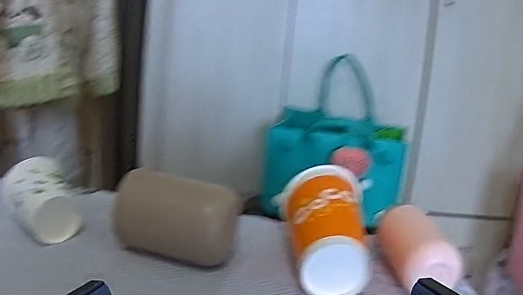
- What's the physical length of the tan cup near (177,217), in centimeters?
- Approximately 11.7 centimeters.
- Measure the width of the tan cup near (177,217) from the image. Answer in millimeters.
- Approximately 80 millimeters.
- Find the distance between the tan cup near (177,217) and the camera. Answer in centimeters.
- Approximately 41.2 centimeters.
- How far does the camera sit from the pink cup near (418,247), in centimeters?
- Approximately 41.0 centimeters.
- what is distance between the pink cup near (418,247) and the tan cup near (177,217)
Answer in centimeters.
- Approximately 22.3 centimeters.
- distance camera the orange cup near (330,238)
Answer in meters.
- Approximately 0.391 meters.
